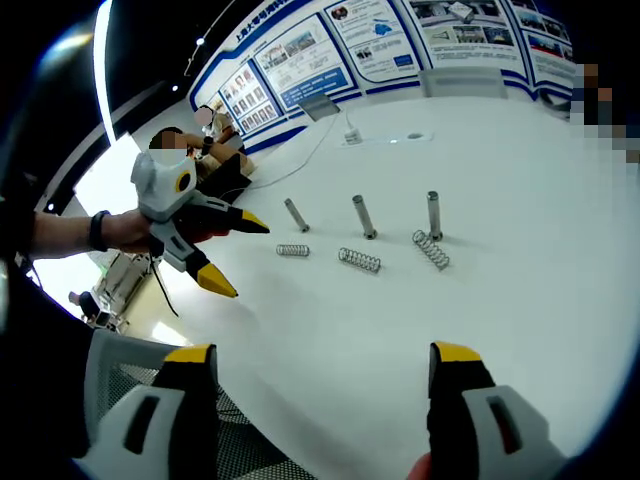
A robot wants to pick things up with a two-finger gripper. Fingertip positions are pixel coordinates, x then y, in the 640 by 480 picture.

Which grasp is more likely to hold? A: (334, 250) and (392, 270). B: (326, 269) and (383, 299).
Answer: A

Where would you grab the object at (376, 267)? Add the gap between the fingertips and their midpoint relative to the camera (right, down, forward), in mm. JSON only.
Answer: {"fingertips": [[350, 273], [367, 250]], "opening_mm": 34, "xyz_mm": [39, 15, 232]}

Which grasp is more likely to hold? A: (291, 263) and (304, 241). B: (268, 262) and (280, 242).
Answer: A

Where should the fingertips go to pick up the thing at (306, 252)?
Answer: [[288, 263], [299, 241]]

